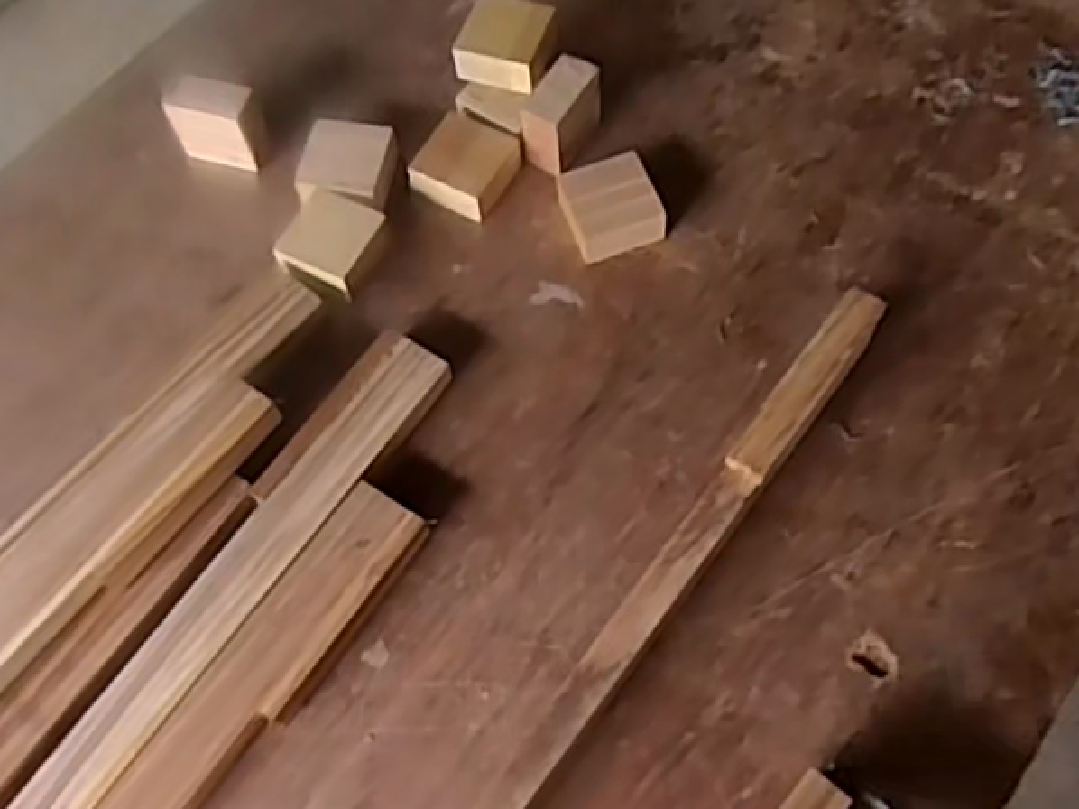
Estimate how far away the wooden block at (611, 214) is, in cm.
74.9
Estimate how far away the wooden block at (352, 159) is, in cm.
78.1
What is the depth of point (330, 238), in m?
0.72
